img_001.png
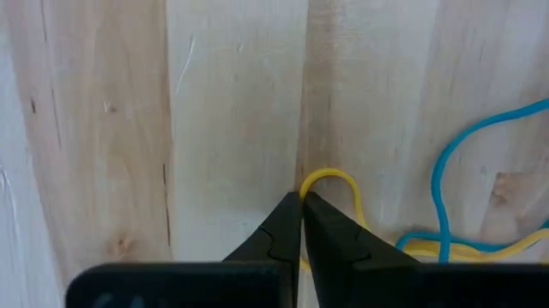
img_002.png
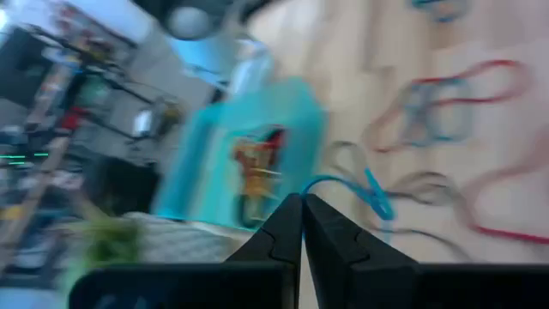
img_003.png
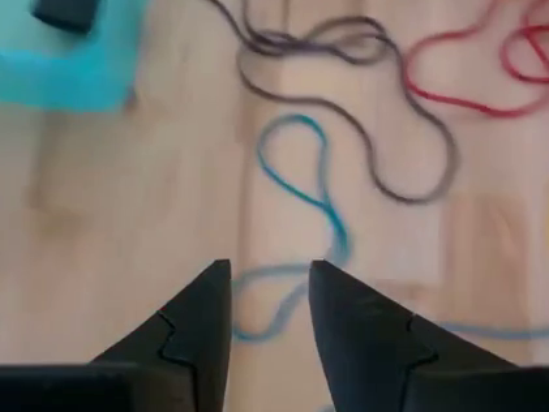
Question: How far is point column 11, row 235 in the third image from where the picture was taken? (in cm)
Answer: 21.0 centimetres

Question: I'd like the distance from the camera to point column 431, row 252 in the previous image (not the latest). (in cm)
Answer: 22.3 centimetres

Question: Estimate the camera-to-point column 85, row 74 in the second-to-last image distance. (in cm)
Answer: 281.8 centimetres

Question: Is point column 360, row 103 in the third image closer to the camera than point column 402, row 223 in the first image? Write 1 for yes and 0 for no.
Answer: 0

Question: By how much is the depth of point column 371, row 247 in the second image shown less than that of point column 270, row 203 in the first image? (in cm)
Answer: 2.6 centimetres

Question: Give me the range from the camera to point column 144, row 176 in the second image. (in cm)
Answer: 261.4 centimetres

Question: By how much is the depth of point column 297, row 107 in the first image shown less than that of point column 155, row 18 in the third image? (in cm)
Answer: 16.0 centimetres

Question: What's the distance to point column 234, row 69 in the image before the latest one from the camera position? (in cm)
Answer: 49.1 centimetres

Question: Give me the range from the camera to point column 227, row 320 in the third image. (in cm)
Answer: 8.7 centimetres

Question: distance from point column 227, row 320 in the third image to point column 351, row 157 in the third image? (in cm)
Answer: 15.8 centimetres

